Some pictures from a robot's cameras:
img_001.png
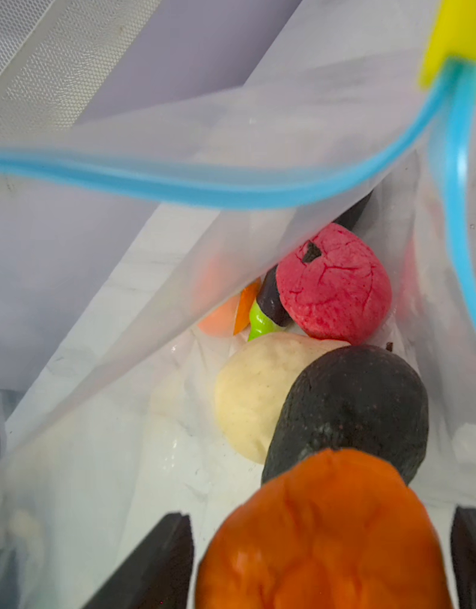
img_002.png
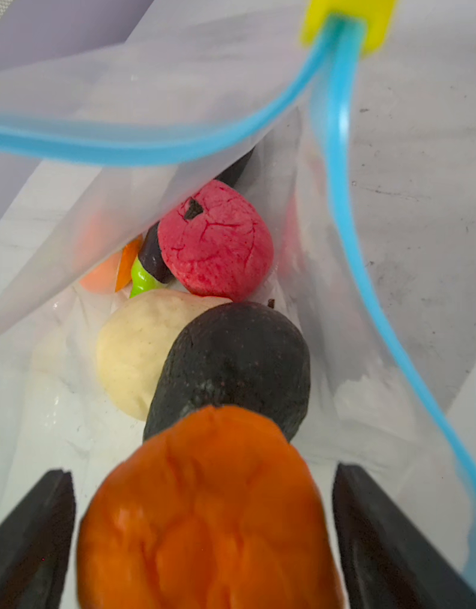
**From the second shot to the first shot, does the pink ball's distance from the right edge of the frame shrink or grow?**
Shrink.

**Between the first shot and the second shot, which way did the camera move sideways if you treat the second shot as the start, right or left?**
Left.

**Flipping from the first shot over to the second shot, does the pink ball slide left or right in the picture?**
Left.

